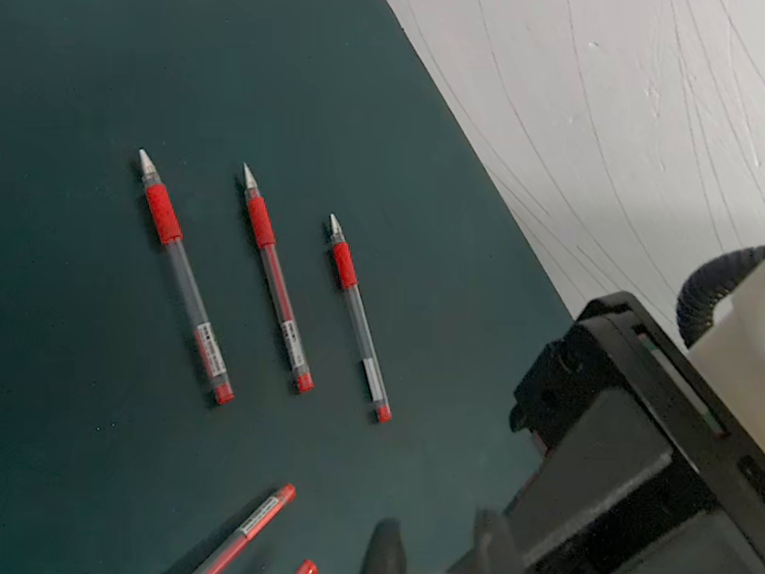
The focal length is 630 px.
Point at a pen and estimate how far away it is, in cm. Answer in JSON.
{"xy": [151, 180], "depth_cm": 33.9}
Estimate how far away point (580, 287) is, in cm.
73.0
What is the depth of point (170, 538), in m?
0.27
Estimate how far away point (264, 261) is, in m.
0.38
